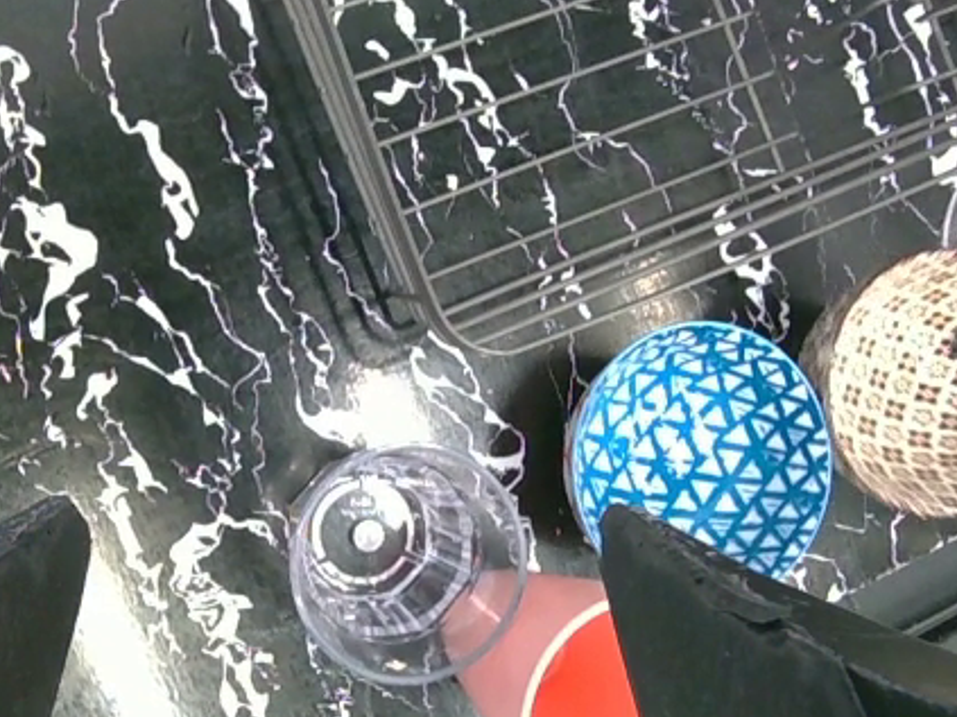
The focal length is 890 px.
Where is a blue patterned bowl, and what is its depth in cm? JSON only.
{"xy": [700, 428], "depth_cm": 37.7}
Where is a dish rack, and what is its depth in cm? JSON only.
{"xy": [614, 78], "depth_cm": 41.7}
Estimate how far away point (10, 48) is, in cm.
36.6
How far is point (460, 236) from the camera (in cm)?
40.1
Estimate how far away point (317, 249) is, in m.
0.39
